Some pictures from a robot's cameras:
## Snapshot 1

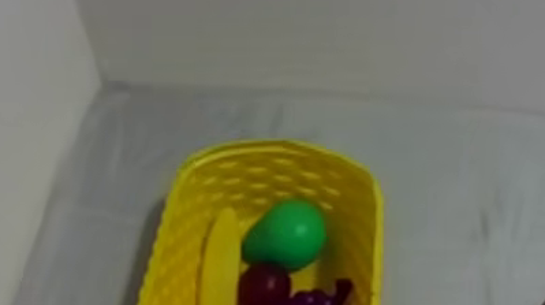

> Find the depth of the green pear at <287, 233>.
19.3 inches
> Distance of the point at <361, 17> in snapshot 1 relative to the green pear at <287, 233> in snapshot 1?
11.4 inches
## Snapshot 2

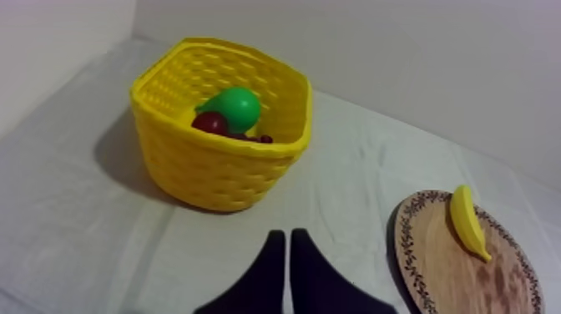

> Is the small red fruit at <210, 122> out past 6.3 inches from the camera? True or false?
True
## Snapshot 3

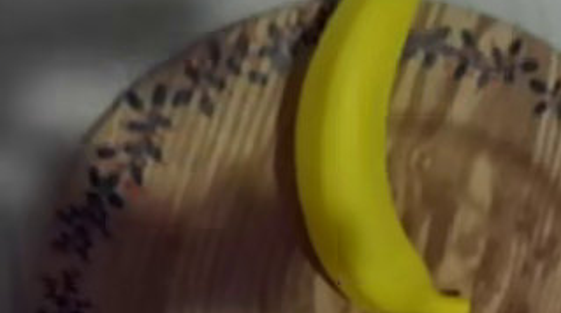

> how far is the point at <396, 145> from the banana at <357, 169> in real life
1.6 inches
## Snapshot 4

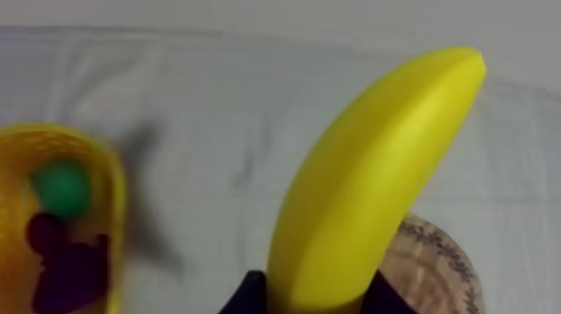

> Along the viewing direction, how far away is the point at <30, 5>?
17.6 inches
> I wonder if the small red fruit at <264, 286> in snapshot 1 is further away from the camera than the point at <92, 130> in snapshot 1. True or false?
False
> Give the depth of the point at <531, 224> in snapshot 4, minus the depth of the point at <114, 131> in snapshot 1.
-5.2 inches
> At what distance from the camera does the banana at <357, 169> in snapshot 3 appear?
10.8 inches
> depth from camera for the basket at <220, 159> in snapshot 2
10.9 inches
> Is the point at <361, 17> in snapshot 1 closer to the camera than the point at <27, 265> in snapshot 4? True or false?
False
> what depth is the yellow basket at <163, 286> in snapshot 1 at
17.0 inches
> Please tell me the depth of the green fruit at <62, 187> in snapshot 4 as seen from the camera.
15.1 inches
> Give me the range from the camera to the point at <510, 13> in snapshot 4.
17.2 inches
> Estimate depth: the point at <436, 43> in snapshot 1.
24.6 inches
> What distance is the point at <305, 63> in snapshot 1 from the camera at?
27.2 inches
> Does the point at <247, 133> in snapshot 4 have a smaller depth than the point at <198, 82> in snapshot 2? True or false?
False
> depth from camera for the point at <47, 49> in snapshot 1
23.8 inches
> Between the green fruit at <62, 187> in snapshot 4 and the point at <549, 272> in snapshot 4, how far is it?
28.7 inches
